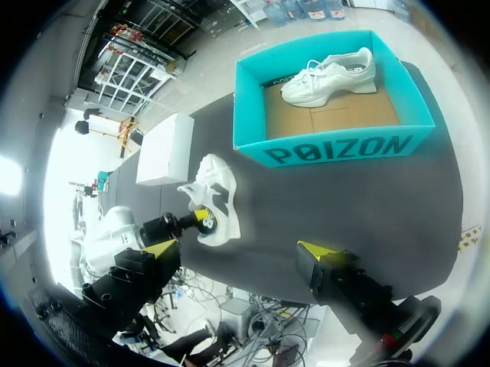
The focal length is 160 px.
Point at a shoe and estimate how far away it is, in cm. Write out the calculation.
Location: (211, 191)
Edge pixels: (199, 167), (228, 239)
Size in pixels = √((228 - 199)² + (239 - 167)²) = 78 px
True size ≈ 23.9 cm
Distance = focal length · true size / size in pixels = 160 · 23.9 / 78 = 49.0 cm
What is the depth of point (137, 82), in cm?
267.1
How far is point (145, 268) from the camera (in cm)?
6.6
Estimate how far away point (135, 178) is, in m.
1.049
